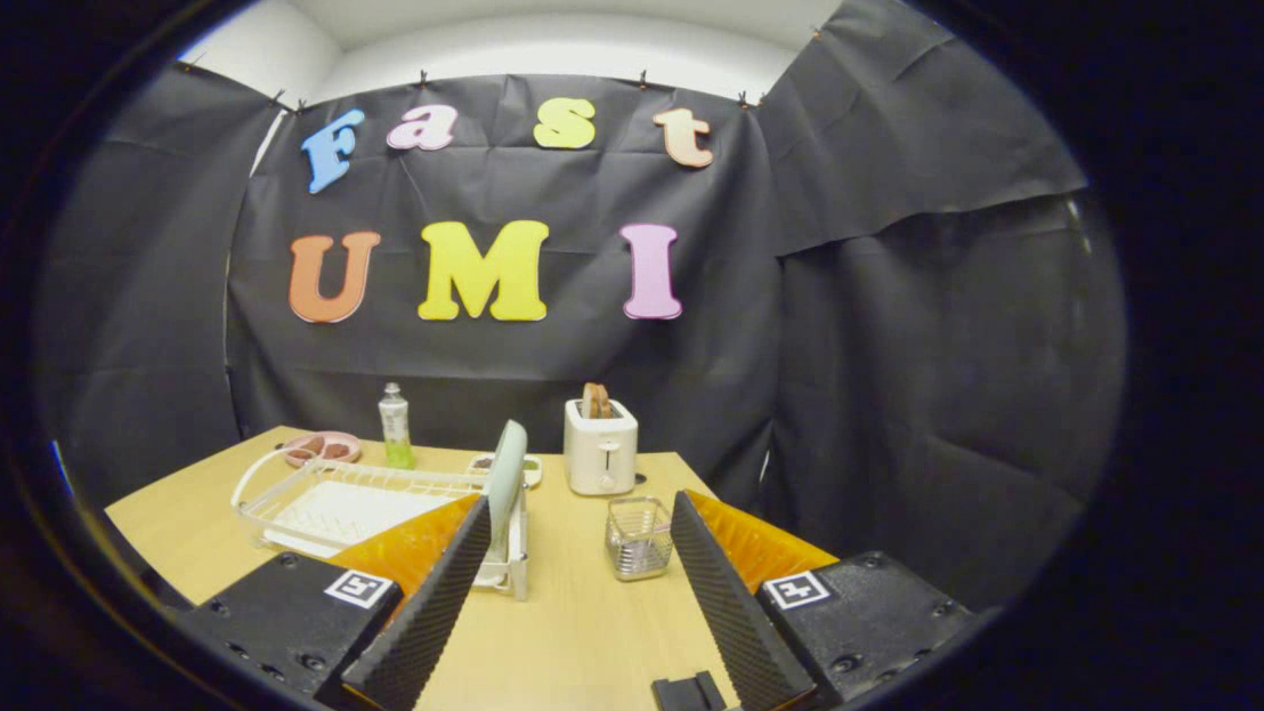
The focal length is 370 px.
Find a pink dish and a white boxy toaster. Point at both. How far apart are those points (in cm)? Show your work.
Pink dish: pixel (321, 445), depth ≈ 70.7 cm
White boxy toaster: pixel (599, 445), depth ≈ 64.1 cm
Difference in the image plane ≈ 68.7 cm
Depth difference = 70.7 - 64.1 = 6.6 cm
Straight-line distance = √(difference in the image plane² + depth difference²) = √(68.7² + 6.6²) = 69.0 cm
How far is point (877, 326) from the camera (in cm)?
61.6
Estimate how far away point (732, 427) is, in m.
1.040
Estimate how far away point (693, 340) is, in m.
1.036
